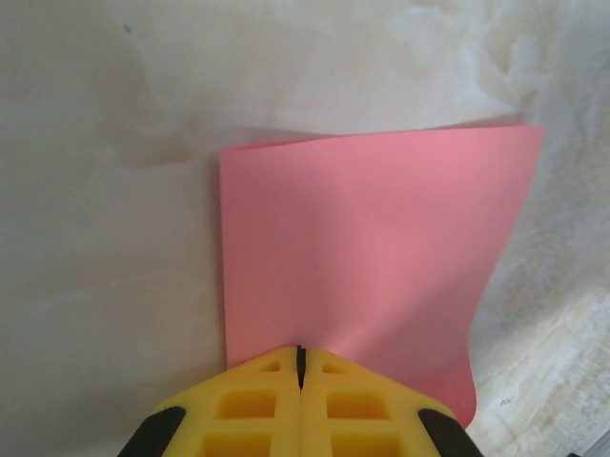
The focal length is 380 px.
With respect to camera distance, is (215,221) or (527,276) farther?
(527,276)

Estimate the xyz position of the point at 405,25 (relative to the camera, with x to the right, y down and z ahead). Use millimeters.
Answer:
(22, -42, 75)

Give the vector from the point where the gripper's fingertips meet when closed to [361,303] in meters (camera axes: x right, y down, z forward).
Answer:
(0.016, -0.015, 0.007)

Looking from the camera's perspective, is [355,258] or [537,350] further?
[537,350]

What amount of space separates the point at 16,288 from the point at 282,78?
0.054m

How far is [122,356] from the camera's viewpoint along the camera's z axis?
0.070 metres

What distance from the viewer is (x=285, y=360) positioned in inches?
3.28

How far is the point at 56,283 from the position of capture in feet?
0.192

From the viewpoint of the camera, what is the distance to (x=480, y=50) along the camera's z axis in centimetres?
8.9

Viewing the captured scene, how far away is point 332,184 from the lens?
0.079 meters

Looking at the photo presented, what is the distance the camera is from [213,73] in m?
0.059

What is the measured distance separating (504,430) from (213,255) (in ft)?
0.783

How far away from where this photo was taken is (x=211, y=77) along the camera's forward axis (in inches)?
2.33

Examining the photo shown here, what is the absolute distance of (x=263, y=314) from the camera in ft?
0.272

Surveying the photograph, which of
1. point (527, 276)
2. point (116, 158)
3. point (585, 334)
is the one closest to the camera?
point (116, 158)

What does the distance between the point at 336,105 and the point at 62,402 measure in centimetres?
7.5

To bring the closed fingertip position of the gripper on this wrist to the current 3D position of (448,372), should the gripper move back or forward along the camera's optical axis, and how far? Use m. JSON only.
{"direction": "forward", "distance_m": 0.054}

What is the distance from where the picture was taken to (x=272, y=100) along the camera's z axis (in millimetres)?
66

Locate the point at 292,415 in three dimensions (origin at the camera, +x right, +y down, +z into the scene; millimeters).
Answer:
(-1, 31, 62)

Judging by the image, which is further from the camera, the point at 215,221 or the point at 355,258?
the point at 355,258

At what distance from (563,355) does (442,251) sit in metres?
0.184

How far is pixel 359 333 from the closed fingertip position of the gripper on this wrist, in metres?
0.021

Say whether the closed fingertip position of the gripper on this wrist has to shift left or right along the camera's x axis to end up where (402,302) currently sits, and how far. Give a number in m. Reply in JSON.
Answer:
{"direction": "right", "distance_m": 0.030}

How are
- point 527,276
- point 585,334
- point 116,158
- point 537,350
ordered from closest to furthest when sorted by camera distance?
1. point 116,158
2. point 527,276
3. point 537,350
4. point 585,334

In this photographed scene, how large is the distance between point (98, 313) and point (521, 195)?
128 mm

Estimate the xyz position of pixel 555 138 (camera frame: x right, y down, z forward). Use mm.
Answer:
(86, -31, 124)
